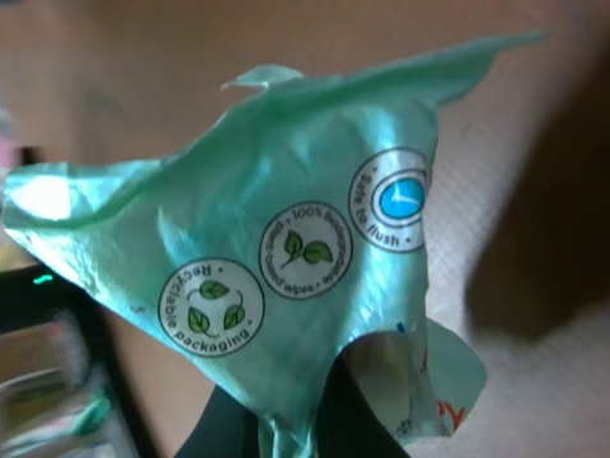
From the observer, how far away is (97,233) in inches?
2.69

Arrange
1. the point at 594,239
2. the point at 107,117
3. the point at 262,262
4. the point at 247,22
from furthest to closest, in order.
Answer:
the point at 107,117
the point at 247,22
the point at 594,239
the point at 262,262

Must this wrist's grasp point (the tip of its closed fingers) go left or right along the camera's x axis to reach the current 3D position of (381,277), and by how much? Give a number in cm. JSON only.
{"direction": "right", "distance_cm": 2.1}

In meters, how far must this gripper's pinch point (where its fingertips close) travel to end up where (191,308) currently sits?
0.037

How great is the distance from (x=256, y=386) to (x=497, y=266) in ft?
0.311

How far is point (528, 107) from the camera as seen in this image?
0.122 meters

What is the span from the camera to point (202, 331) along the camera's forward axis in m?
0.067

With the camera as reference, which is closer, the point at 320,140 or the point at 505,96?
the point at 320,140

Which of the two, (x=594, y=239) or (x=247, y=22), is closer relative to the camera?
(x=594, y=239)

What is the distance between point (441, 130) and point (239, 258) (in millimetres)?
98

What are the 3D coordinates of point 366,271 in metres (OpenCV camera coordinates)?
(0.010, 0.007, 0.071)

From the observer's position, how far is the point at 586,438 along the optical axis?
0.123 metres

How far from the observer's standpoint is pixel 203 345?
0.220 feet

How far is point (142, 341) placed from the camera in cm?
33.2

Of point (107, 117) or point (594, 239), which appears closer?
point (594, 239)

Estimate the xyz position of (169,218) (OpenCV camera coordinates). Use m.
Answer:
(-0.023, -0.002, 0.068)

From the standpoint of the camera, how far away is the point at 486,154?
131 mm

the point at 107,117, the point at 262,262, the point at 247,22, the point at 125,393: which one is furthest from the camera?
the point at 125,393

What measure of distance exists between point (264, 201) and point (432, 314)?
10.2 cm

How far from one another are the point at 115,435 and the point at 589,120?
40.8cm

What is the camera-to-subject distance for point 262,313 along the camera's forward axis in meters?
0.068

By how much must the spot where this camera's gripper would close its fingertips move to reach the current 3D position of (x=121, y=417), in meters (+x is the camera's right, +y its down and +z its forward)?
(-0.158, 0.136, 0.263)

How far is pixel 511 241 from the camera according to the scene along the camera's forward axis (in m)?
0.129

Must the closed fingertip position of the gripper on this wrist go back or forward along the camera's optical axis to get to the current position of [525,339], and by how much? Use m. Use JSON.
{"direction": "forward", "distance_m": 0.036}

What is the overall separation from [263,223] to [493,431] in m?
0.121

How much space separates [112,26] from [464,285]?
30.0 cm

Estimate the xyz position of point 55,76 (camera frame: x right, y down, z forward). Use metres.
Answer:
(-0.257, -0.156, 0.401)
